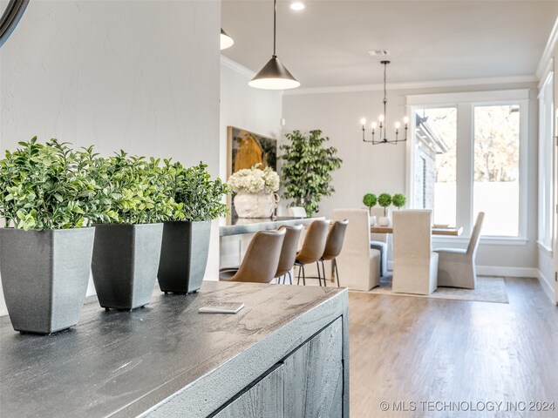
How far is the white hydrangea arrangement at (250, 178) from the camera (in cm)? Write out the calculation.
Edge pixels: (227, 180), (279, 180)
Physical size ≈ 37.9 cm
Apparent size = 279 - 227 = 52 px
Focal length ≈ 560 px
Depth = focal length * physical size / apparent size = 560 * 37.9 / 52 = 408.2 cm
